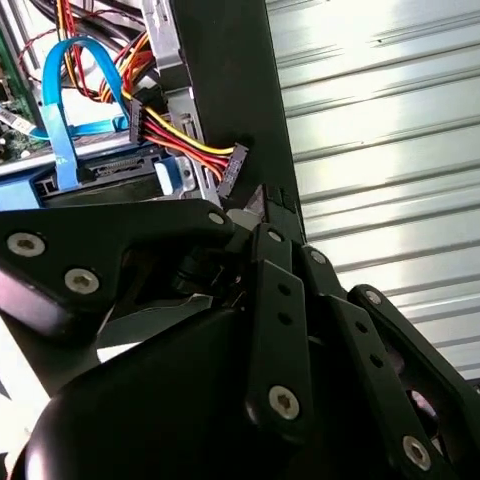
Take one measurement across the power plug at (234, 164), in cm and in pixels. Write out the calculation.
Physical span ≈ 2.3 cm
Opposite edges: (221, 196), (242, 146)
Span in pixels = sqrt((242 - 221)^2 + (196 - 146)^2) = 54 px
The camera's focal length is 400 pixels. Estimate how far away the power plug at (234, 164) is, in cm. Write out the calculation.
Depth = focal length * physical span / span in pixels = 400 * 2.3 / 54 = 17.0 cm
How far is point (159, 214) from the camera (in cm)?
10.2
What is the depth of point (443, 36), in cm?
30.9
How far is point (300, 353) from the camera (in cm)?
7.7
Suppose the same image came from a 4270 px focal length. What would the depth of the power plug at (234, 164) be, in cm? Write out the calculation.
Depth = focal length * physical span / span in pixels = 4270 * 2.3 / 54 = 181.9 cm
